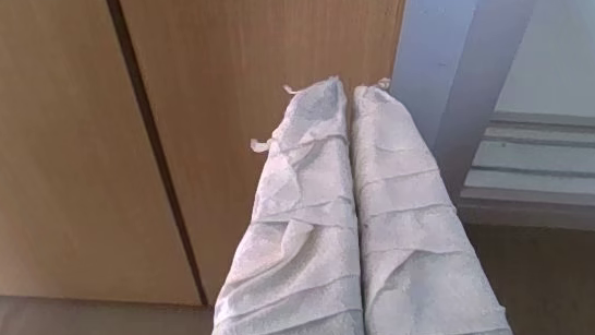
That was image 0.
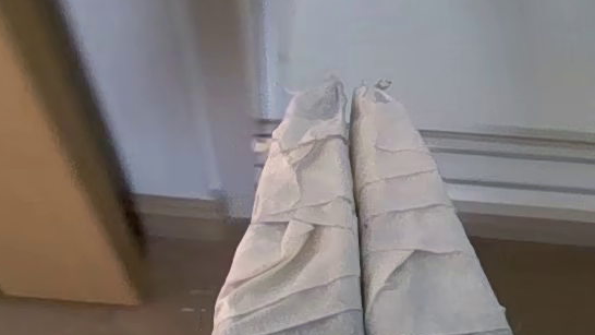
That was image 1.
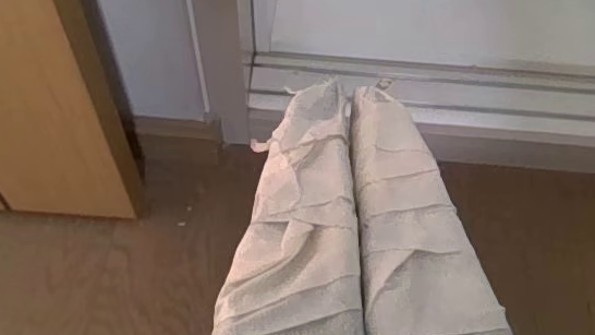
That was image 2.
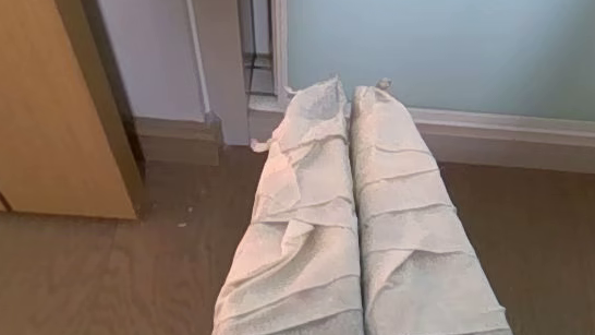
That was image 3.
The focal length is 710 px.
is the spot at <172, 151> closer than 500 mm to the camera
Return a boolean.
false
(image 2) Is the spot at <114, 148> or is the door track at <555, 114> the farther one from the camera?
Probably the door track at <555, 114>.
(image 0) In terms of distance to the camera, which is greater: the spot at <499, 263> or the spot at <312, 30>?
The spot at <499, 263> is farther.
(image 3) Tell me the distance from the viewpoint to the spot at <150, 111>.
Maybe 838 mm.
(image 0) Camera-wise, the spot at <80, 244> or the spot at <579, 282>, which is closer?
The spot at <80, 244>, by the look of it.
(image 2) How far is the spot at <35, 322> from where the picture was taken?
About 787 mm from the camera.
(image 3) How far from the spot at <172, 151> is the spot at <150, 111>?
Close to 71 mm.
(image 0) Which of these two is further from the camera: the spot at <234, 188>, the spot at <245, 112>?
The spot at <234, 188> is the more distant one.
